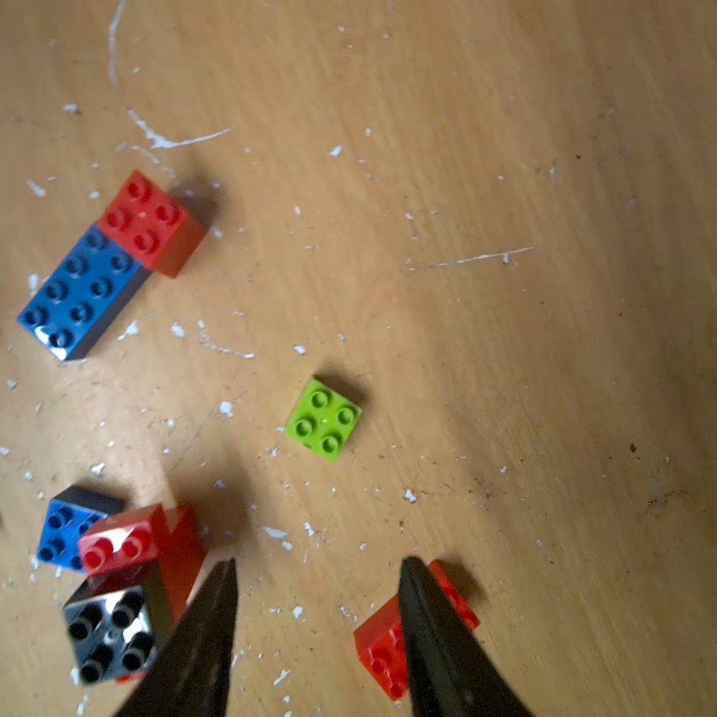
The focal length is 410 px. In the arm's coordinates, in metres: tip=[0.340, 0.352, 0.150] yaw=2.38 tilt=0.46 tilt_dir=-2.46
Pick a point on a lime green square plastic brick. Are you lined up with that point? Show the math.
Lime green square plastic brick: pixel (326, 417)
Spot straight below the gripper: (293, 442)
Error right in the picture: about 0.016 m
Error up in the picture: about 0.017 m
Picture right, in the arm's axes = (cos(yaw), sin(yaw)) = (cos(2.38), sin(2.38)) = (-0.724, 0.690)
Picture up, in the arm's axes = (-sin(yaw), cos(yaw)) = (-0.690, -0.724)
Move = error right * picture right + error up * picture up = 0.016 * (-0.724, 0.690) + 0.017 * (-0.690, -0.724) = (-0.023, -0.001) m
Target = tip + move = (0.340, 0.352) + (-0.023, -0.001) = (0.317, 0.351) m
Length of the move = sqrt((-0.023)^2 + (-0.001)^2) = 0.023 m
Lined up (within 0.02 m)? 0.023 >= 0.02, so no
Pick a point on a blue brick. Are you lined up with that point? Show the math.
Blue brick: pixel (95, 281)
Spot straight below the gripper: (293, 442)
Error right in the picture: about -0.100 m
Error up in the picture: about 0.080 m
Picture right, in the arm's axes = (cos(yaw), sin(yaw)) = (cos(2.38), sin(2.38)) = (-0.724, 0.690)
Picture up, in the arm's axes = (-sin(yaw), cos(yaw)) = (-0.690, -0.724)
Move = error right * picture right + error up * picture up = -0.100 * (-0.724, 0.690) + 0.080 * (-0.690, -0.724) = (0.017, -0.127) m
Target = tip + move = (0.340, 0.352) + (0.017, -0.127) = (0.357, 0.225) m
Length of the move = sqrt(0.017^2 + (-0.127)^2) = 0.128 m
Lined up (within 0.02 m)? 0.128 >= 0.02, so no
